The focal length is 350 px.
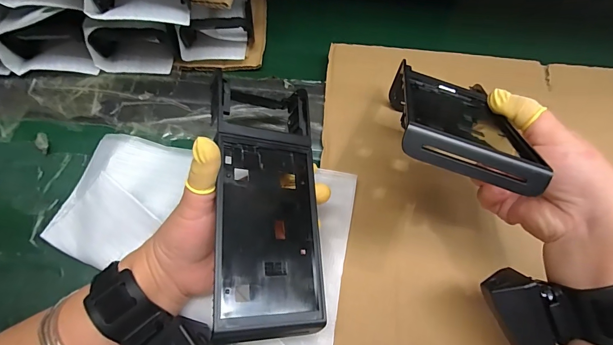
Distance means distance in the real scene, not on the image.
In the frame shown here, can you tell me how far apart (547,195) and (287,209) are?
0.18m

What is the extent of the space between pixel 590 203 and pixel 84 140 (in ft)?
1.46

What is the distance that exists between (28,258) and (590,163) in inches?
17.85

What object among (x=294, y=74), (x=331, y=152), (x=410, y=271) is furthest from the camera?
(x=294, y=74)

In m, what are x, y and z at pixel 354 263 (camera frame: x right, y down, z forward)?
(0.044, 0.083, 0.312)

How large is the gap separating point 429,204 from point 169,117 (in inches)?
11.43

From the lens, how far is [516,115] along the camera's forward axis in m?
0.24

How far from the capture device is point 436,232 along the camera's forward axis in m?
0.33

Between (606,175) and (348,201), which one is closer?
(606,175)

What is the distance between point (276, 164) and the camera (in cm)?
27.5

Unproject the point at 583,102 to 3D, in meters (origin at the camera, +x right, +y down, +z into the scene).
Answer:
(0.462, -0.116, 0.566)

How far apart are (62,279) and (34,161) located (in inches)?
5.28

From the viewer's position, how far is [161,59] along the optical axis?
41.0cm

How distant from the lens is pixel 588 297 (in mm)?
209

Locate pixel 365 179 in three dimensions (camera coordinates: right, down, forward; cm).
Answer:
(6.0, 0.8, 34.6)

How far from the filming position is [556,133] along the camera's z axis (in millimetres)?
225

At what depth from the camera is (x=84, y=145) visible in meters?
0.37

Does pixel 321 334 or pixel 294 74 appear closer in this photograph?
pixel 321 334

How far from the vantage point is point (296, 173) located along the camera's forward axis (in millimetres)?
278

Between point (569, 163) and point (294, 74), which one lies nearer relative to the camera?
point (569, 163)

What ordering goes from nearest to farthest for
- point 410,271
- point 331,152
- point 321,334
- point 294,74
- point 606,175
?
point 606,175
point 321,334
point 410,271
point 331,152
point 294,74

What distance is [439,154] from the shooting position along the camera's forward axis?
0.18 metres

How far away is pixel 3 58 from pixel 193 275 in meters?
0.32
